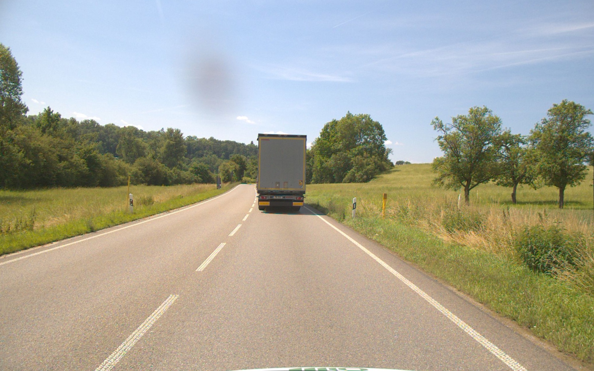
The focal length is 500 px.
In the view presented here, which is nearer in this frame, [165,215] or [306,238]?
[306,238]

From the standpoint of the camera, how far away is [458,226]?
41.8 ft

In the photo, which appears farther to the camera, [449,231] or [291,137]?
[291,137]

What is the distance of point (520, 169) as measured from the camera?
33265 millimetres

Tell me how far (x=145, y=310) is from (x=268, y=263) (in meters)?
3.86

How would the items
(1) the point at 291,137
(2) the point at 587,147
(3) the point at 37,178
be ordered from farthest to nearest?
(3) the point at 37,178 > (2) the point at 587,147 > (1) the point at 291,137

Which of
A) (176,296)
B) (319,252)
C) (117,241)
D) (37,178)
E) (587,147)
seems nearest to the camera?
(176,296)

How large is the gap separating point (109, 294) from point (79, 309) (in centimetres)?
87

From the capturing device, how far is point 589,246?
7.89 m

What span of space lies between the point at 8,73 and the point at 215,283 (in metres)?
39.1

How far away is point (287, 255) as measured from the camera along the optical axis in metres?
10.8

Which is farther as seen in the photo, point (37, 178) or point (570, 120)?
point (37, 178)

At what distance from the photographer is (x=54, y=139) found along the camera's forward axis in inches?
2777

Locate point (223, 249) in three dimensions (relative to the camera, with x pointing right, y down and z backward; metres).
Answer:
(-1.82, 1.50, -11.64)

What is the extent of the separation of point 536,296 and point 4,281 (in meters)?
7.60

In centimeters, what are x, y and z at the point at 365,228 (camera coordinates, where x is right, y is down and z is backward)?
(215, 148, -1701)

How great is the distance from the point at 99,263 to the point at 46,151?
6052 centimetres

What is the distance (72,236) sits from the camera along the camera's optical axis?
1326cm

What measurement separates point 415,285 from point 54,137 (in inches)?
2845

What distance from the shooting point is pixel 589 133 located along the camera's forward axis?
30.7 meters

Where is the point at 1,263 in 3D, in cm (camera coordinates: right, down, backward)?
(-547, 142, -910)

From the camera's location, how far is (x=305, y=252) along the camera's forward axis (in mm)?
11248

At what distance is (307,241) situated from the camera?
13.4 meters
